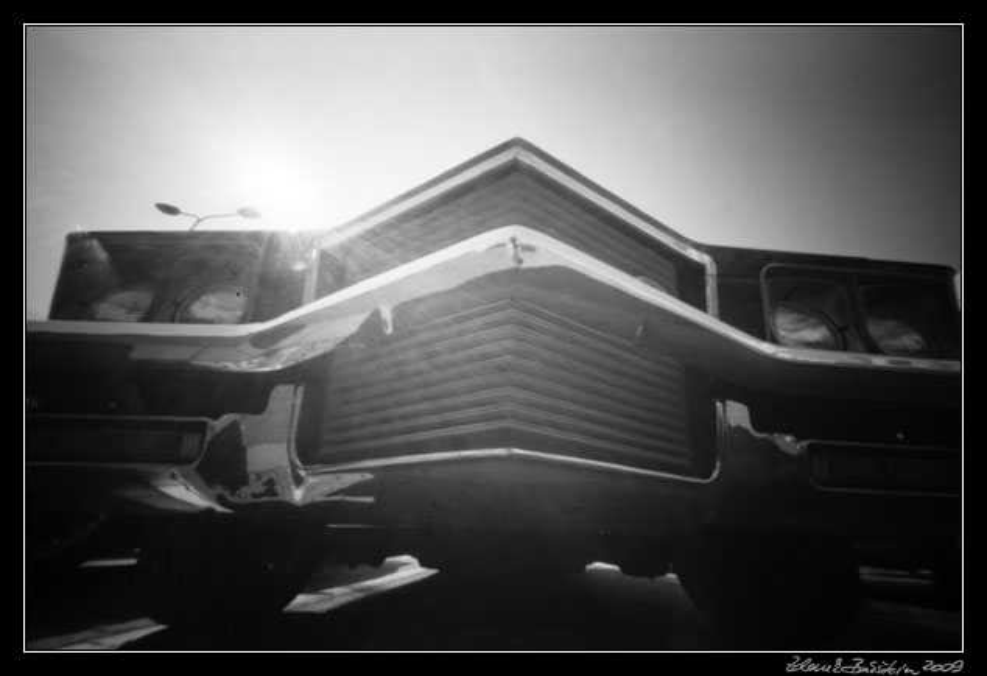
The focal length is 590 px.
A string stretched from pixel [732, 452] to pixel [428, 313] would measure 0.7m.
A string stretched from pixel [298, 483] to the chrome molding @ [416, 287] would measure 0.5m.
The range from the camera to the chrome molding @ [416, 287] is 1.1m.
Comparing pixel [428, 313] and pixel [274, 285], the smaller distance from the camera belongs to pixel [428, 313].
